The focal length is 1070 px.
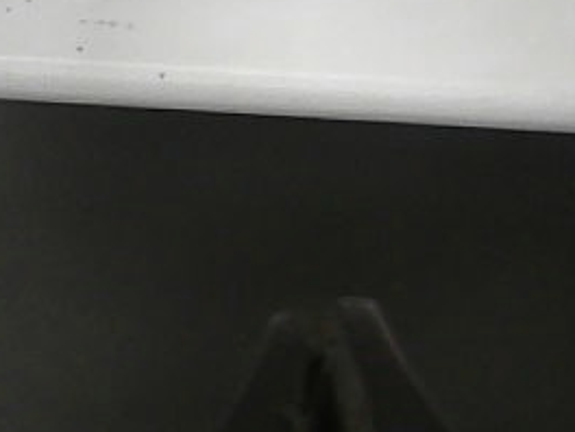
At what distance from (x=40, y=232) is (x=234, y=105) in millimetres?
806

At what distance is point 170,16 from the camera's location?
383 millimetres

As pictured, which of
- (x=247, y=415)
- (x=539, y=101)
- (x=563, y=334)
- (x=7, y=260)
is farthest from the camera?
(x=7, y=260)

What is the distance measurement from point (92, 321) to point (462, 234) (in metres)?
0.386

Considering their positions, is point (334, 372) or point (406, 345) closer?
point (334, 372)

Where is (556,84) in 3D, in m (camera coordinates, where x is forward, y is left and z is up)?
(0.363, -0.092, 0.045)

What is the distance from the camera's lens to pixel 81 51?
15.05 inches

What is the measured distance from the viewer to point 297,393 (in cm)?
9.4

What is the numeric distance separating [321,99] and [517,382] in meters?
0.735

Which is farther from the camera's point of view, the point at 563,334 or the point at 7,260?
the point at 7,260

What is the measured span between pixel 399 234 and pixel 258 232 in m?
0.146

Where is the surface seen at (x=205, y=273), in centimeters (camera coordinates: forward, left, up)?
(111.2, 8.3, -5.8)

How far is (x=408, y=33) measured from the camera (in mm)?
373

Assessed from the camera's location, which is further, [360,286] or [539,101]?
[360,286]

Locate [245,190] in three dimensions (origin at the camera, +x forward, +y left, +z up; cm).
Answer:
(113.0, 4.5, 2.6)

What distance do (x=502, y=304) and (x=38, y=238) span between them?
19.01 inches

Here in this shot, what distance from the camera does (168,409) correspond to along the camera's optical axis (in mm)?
1080

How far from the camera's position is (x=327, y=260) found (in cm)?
110.2

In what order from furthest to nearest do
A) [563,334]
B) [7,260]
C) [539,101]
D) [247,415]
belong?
[7,260] > [563,334] > [539,101] > [247,415]

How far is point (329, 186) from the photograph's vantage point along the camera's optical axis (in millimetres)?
1122

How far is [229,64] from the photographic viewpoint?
0.375 meters

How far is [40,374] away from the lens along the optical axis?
110.2cm

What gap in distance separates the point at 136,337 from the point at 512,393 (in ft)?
1.229
